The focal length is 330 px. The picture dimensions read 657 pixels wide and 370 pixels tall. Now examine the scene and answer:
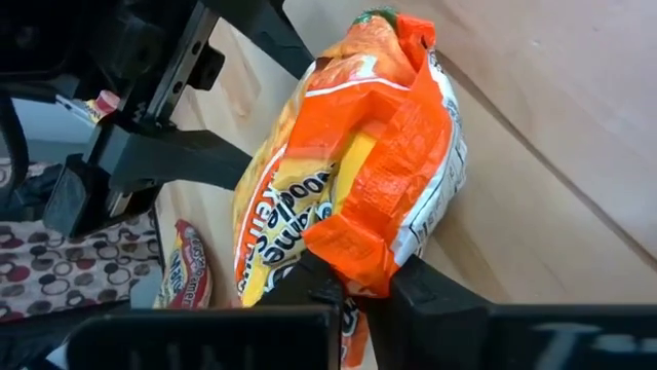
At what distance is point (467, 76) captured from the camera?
114mm

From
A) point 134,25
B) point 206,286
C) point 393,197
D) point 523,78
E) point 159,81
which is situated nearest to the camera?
point 393,197

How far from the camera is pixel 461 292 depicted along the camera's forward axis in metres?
0.06

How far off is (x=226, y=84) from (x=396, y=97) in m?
0.23

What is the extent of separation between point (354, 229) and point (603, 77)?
0.08 meters

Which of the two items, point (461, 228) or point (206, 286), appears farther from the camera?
point (206, 286)

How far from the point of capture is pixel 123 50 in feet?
0.41

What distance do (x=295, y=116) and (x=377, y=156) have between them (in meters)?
0.03

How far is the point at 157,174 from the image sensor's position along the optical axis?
14.1cm

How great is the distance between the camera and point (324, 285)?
6.6 centimetres

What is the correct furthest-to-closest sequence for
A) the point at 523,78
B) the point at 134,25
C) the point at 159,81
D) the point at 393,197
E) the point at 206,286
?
the point at 206,286 > the point at 159,81 > the point at 134,25 > the point at 523,78 > the point at 393,197

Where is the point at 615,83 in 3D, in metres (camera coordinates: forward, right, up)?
(0.083, 0.073, 0.025)

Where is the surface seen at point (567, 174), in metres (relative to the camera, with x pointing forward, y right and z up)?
(0.091, 0.066, 0.003)

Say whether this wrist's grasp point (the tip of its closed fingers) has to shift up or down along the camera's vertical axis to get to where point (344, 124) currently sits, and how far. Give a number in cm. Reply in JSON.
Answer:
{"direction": "up", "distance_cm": 3.3}

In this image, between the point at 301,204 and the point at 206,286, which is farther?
the point at 206,286

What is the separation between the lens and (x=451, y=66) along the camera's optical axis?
0.12 meters

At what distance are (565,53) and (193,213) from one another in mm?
309

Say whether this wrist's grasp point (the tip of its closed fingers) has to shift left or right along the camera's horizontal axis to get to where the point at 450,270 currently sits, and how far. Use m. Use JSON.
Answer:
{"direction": "right", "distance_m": 0.033}

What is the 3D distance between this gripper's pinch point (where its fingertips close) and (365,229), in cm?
3.4

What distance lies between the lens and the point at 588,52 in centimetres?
8.8

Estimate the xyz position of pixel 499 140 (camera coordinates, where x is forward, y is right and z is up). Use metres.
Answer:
(0.105, 0.055, 0.014)

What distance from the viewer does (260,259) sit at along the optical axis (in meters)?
0.10

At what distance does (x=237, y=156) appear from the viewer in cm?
15.6

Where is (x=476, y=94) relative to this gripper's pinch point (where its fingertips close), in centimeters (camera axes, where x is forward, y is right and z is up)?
(0.2, 4.0, 4.9)

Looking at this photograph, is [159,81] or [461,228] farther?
[159,81]

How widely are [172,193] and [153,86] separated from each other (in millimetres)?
261

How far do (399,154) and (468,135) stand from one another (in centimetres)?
4.8
